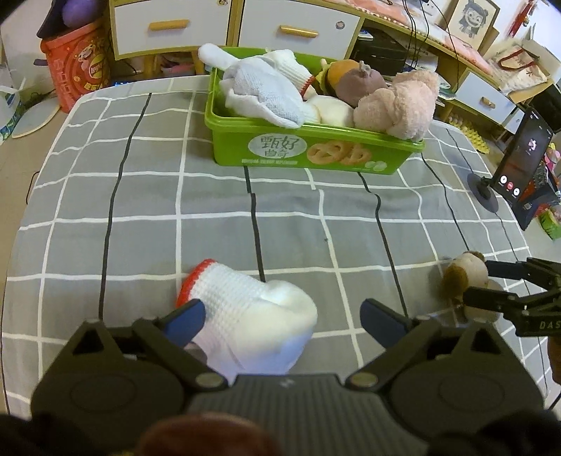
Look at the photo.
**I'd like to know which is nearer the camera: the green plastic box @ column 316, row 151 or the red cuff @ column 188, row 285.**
The red cuff.

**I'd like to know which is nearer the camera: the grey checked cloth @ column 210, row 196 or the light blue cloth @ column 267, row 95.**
The light blue cloth.

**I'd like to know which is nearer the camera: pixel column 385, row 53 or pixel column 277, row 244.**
Pixel column 277, row 244.

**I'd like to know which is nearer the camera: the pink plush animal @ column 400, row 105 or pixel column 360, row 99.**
The pink plush animal @ column 400, row 105.

